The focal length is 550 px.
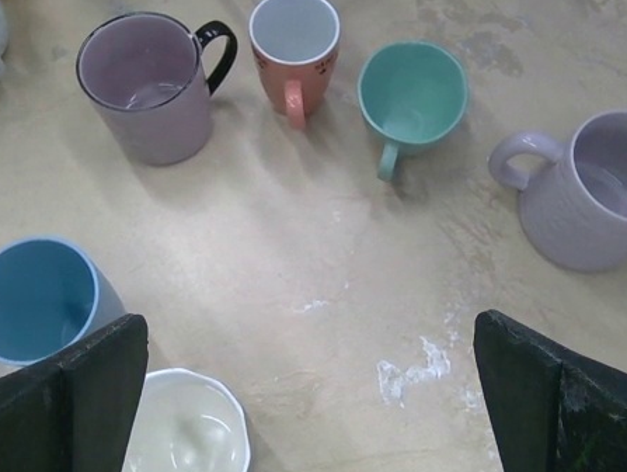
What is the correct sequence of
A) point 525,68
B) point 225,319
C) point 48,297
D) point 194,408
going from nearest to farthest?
point 194,408
point 48,297
point 225,319
point 525,68

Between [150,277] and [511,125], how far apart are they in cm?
33.8

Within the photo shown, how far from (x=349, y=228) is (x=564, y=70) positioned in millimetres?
261

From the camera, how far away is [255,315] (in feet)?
1.397

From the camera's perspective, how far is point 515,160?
48.0 cm

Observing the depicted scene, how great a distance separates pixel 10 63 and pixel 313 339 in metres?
0.376

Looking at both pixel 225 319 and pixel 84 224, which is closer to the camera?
pixel 225 319

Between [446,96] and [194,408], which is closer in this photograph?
[194,408]

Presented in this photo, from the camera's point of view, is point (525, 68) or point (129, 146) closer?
point (129, 146)

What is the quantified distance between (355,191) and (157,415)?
0.237m

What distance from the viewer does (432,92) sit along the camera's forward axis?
0.467m

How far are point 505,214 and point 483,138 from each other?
74mm

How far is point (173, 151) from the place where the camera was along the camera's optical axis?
0.452m

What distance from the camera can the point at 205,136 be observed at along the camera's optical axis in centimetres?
47.0

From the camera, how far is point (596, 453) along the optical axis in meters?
0.084

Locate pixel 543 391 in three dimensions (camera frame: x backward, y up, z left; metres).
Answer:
(-0.104, -0.030, -0.044)

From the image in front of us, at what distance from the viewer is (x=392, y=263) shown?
0.444 m

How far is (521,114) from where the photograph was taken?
19.68 inches

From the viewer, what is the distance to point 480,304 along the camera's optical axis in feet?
1.419

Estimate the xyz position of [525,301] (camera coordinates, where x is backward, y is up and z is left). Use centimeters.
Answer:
(-43.4, -5.2, -16.8)

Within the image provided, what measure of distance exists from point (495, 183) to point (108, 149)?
1.095 ft

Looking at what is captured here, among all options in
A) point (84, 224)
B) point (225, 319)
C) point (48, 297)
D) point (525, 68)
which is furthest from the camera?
point (525, 68)

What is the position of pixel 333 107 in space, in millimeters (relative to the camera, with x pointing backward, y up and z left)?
(-497, 114, -17)
